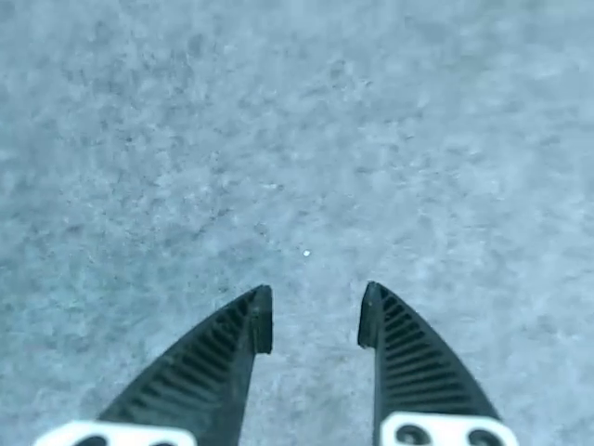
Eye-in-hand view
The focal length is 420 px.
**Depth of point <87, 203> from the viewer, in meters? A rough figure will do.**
About 0.14 m from the camera.

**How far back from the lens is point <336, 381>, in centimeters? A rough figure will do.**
Maybe 16 cm.

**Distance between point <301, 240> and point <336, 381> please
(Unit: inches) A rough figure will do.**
Roughly 2 in.

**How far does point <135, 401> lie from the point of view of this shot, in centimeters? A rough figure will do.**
8 cm from the camera.

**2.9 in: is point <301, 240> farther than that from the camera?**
Yes

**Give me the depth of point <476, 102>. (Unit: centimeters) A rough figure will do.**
15 cm, roughly.

